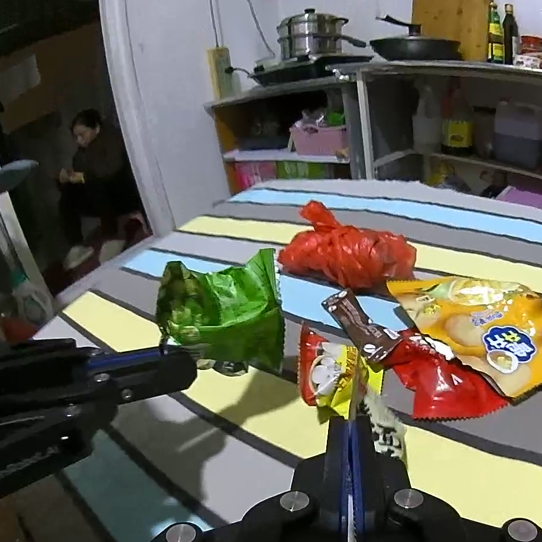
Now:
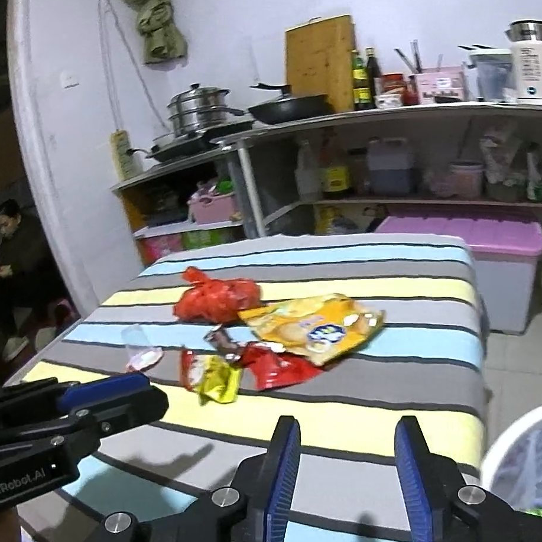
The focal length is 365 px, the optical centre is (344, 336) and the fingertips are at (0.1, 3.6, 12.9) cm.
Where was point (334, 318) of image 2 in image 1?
[518, 321]
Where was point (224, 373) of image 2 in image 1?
[362, 377]
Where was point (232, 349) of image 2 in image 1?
[373, 336]
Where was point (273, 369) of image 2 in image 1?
[439, 387]
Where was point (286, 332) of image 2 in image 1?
[456, 329]
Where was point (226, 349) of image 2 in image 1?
[362, 333]
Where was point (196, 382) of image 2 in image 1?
[323, 390]
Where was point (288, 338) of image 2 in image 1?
[459, 340]
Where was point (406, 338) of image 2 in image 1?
out of view
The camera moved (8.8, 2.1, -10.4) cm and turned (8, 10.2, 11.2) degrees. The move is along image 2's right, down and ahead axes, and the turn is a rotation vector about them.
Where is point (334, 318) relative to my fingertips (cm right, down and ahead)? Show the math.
In image 1: (518, 321)
Lens distortion: too large to triangulate
Depth by eye ≈ 35.9 cm
Right of the camera = (x - centre x) * depth / focal length = (334 - 344) * 35.9 / 365 = -1.0 cm
Down from the camera = (y - centre y) * depth / focal length = (318 - 336) * 35.9 / 365 = -1.8 cm
Offset = (right, down, depth) - fingertips = (-1.0, -1.8, 35.9) - (0.1, 3.6, 12.9) = (-1.1, -5.4, 23.0) cm
Between the fingers? no
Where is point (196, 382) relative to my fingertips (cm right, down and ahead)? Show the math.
In image 1: (323, 390)
Lens distortion: too large to triangulate
Depth by eye ≈ 28.5 cm
Right of the camera ≈ -12.4 cm
Down from the camera ≈ 3.8 cm
Offset = (right, down, depth) - fingertips = (-12.4, 3.8, 28.5) - (0.1, 3.6, 12.9) = (-12.5, 0.2, 15.6) cm
Between the fingers? no
